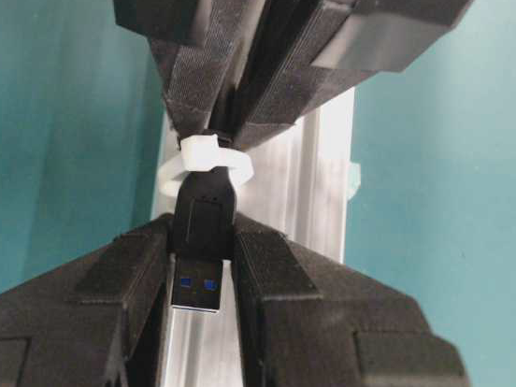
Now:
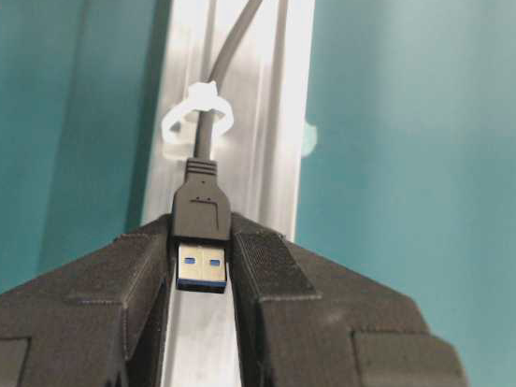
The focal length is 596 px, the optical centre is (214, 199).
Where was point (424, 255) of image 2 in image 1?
[499, 328]
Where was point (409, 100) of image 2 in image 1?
[475, 129]
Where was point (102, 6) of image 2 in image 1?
[91, 15]
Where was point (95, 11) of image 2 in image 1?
[83, 22]
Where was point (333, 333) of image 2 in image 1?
on the gripper
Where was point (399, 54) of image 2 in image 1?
[461, 71]
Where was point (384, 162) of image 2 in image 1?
[446, 208]
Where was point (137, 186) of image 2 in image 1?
hidden
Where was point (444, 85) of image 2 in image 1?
out of view
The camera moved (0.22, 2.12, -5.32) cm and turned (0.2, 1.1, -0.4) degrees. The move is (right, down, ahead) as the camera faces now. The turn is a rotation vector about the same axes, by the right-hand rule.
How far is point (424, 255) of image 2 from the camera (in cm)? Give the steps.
Match in image 1: (499, 328)
Lens distortion: small
Corrected for the turn = (499, 328) rotated by (-0.2, -1.1, 0.4) degrees = (484, 331)
Shift in y = 331 - 255 = 76 px
Pixels from centre = 331 - 199 = 132 px
Depth = (focal length * move down - pixels from centre * move ahead) / shift = (596 * 2.12 - 132 * (-5.32)) / 76 = (1263.52 - (-702.24)) / 76 = 1965.76 / 76 = 25.9 cm
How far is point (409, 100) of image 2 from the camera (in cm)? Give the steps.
Match in image 1: (475, 129)
Lens distortion: small
Corrected for the turn = (475, 129) rotated by (-0.2, -1.1, 0.4) degrees = (462, 133)
Shift in x = 462 - 409 = 53 px
Pixels from centre = 462 - 214 = 248 px
Depth = (focal length * move right - pixels from centre * move ahead) / shift = (596 * 0.22 - 248 * (-5.32)) / 53 = (131.12 - (-1319.36)) / 53 = 1450.48 / 53 = 27.4 cm
